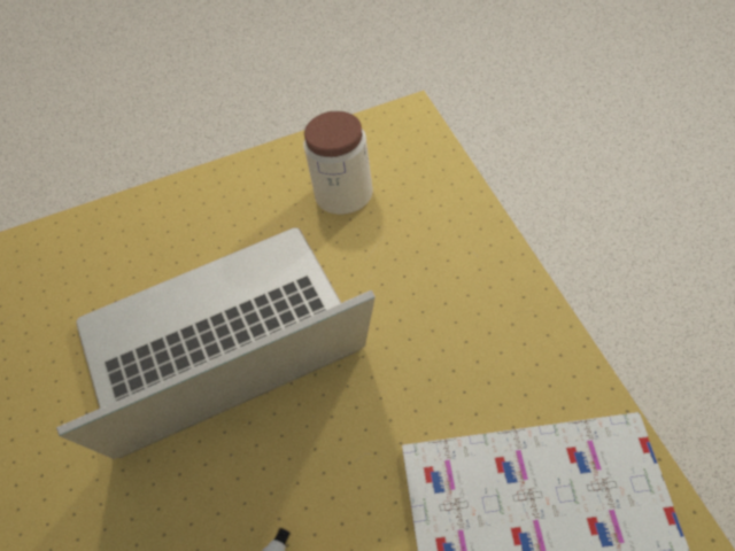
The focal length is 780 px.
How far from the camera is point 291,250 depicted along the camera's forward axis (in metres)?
0.988

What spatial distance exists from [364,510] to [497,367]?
0.217 metres

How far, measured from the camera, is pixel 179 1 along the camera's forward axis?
8.511 feet

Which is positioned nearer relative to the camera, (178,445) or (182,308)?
(178,445)

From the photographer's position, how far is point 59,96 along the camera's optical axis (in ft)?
7.710

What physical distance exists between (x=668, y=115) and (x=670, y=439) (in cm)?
92.0

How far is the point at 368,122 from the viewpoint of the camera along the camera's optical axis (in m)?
1.136

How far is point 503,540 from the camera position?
749 millimetres

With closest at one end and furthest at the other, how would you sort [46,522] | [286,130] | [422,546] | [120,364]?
[422,546]
[46,522]
[120,364]
[286,130]

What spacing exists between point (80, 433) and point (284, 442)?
23.0cm

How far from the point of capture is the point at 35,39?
254.8 centimetres

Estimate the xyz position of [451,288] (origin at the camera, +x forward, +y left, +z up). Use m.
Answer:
(0.943, -0.101, -0.016)

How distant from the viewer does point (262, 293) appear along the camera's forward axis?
3.121ft

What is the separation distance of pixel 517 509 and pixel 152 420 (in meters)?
0.368

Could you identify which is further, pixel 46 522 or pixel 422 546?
pixel 46 522

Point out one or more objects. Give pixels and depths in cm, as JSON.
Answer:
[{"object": "laptop", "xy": [206, 331], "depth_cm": 92.5}, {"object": "jar", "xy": [338, 162], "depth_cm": 95.1}]

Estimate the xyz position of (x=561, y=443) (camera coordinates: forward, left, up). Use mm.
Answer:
(803, -197, -172)

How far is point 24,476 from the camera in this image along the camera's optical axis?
845mm
